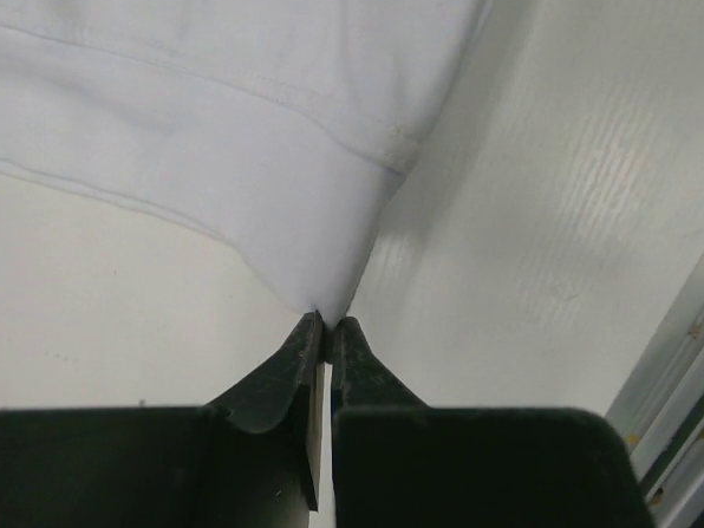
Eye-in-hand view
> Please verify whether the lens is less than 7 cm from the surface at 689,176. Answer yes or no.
no
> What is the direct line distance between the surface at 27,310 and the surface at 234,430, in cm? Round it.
I get 31 cm.
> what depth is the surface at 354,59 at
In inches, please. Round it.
About 7 in from the camera.
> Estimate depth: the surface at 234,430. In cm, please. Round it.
That's 4 cm.
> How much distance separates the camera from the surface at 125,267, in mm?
The depth is 245 mm.
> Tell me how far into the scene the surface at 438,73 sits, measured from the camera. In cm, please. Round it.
Depth: 17 cm.
